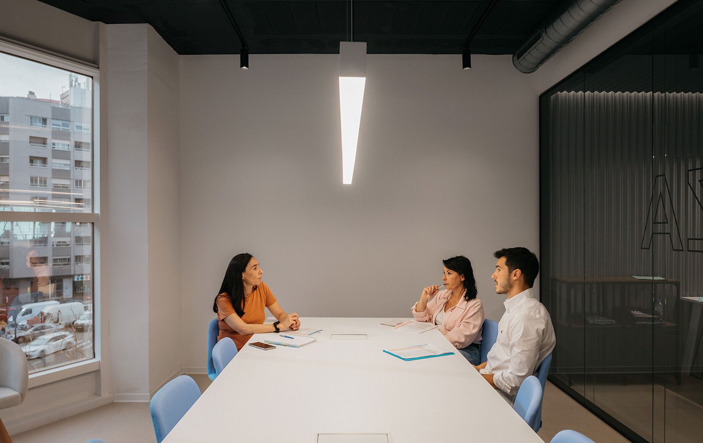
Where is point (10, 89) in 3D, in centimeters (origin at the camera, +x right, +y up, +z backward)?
(-258, 100, -352)

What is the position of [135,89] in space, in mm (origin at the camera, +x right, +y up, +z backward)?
(-1946, 1190, -4176)

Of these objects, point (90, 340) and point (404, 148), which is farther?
point (404, 148)

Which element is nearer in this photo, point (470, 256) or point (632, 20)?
point (632, 20)

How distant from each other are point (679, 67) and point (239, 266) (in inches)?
127

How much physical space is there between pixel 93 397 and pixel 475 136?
4478mm

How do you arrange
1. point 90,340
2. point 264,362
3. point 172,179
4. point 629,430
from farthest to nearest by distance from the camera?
point 172,179 → point 90,340 → point 629,430 → point 264,362

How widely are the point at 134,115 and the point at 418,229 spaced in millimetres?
3000

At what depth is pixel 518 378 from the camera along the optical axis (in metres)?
2.42

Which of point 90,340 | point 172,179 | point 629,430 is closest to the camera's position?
point 629,430

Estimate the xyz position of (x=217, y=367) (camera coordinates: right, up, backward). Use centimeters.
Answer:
(-76, -83, -264)

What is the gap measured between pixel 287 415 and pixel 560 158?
3859 mm

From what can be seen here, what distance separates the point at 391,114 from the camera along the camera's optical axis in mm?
5047

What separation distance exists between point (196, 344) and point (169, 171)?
6.15 feet

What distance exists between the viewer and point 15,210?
352 centimetres

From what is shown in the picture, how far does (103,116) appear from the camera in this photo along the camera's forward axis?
4117mm

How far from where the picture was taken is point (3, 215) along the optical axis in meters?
3.41

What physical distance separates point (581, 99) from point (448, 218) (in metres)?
1.70

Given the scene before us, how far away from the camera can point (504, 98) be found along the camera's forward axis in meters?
5.04

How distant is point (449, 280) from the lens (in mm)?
3574

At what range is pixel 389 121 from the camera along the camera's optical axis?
5.05m

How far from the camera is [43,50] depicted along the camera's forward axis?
3705 mm

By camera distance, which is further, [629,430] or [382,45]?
[382,45]
